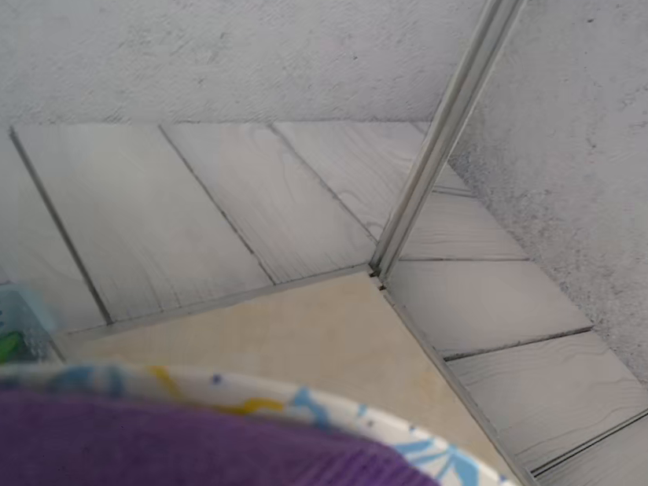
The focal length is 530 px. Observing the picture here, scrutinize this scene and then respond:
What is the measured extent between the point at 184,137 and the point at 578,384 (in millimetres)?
567

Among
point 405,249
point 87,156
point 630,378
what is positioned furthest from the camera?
point 405,249

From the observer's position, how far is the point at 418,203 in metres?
0.828

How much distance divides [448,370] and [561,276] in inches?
9.31

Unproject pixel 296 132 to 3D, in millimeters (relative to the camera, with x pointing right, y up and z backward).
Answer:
(-26, 116, -669)

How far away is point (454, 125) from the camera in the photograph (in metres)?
0.753

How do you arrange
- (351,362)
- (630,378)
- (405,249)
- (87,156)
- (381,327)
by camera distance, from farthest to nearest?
(405,249) > (381,327) > (351,362) > (630,378) > (87,156)

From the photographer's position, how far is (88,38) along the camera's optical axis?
500 mm

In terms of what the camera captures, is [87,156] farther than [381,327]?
No

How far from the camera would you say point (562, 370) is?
68.3 cm

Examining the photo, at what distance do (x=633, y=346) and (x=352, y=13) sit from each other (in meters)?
0.489

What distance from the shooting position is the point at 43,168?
0.546 meters

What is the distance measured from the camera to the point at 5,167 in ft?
1.732

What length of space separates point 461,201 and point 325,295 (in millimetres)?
245

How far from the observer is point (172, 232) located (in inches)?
26.26

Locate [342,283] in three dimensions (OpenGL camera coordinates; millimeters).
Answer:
(35, -66, -860)

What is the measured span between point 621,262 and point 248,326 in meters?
0.488

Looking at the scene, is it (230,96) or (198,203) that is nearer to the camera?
(230,96)

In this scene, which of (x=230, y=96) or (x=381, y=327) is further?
(x=381, y=327)

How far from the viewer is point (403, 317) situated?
852 mm

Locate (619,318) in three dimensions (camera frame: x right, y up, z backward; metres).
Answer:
(0.374, -0.087, -0.612)

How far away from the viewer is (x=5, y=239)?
566 mm

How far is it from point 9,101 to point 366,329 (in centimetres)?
49.1
